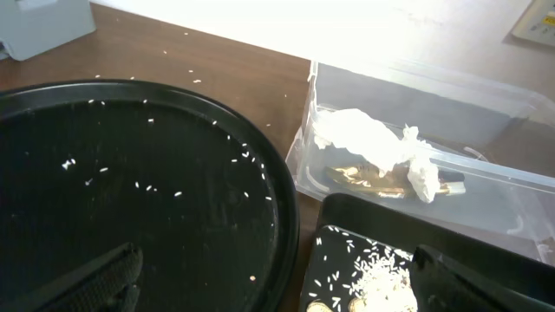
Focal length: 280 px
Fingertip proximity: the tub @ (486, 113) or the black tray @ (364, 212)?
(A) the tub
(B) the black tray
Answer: (B) the black tray
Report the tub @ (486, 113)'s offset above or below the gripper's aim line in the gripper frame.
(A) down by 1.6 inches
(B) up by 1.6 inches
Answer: (A) down by 1.6 inches
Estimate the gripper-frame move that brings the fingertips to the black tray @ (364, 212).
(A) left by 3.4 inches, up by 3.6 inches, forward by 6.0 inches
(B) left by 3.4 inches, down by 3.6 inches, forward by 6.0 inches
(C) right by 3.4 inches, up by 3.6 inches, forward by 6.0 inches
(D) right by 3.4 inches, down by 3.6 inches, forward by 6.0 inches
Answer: (D) right by 3.4 inches, down by 3.6 inches, forward by 6.0 inches
